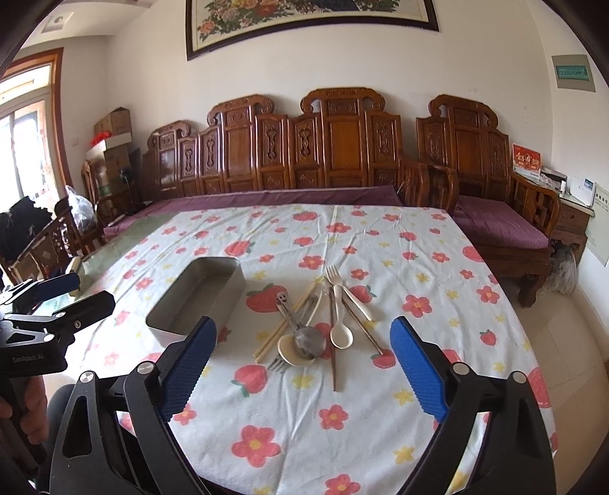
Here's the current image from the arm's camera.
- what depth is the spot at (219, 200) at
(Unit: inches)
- 55.1 in.
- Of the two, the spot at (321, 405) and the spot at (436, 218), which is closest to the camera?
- The spot at (321, 405).
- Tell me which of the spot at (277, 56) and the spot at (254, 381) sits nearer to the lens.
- The spot at (254, 381).
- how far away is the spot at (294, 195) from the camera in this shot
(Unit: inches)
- 50.6 in.
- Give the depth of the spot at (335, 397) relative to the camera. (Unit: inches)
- 10.0 in.
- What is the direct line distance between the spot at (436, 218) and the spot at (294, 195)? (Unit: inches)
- 32.1 in.
